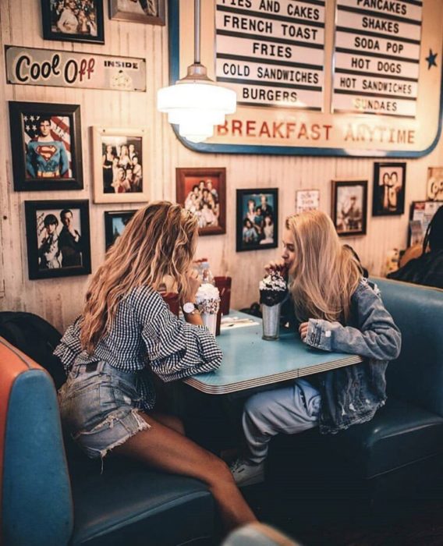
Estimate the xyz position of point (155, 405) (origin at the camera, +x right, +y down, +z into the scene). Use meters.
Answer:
(-0.31, 0.62, 2.70)

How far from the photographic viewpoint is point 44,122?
270 centimetres

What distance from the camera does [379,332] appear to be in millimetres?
2373

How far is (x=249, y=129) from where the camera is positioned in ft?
11.0

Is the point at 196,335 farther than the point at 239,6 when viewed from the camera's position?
No

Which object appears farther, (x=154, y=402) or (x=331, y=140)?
(x=331, y=140)

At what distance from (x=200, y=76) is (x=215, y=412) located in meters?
1.72

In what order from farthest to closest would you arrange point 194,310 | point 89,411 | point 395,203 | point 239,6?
1. point 395,203
2. point 239,6
3. point 194,310
4. point 89,411

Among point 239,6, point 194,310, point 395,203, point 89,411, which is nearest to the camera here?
point 89,411

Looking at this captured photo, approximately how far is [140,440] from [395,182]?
9.37 ft

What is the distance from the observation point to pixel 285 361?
227cm

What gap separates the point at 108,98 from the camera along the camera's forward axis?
2891mm

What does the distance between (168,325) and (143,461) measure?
1.59 ft

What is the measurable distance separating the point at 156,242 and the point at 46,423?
0.84 m

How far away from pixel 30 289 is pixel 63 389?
76cm

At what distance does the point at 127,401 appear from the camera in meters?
2.12

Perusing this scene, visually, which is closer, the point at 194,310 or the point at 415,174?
the point at 194,310

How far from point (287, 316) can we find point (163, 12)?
1.67 meters

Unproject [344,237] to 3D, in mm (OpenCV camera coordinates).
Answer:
(835, -241, 3934)

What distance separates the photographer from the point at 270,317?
254 cm

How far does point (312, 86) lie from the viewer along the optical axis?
11.7 feet

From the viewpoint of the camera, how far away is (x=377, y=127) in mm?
3941

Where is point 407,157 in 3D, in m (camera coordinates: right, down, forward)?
(1.33, -0.83, 4.15)
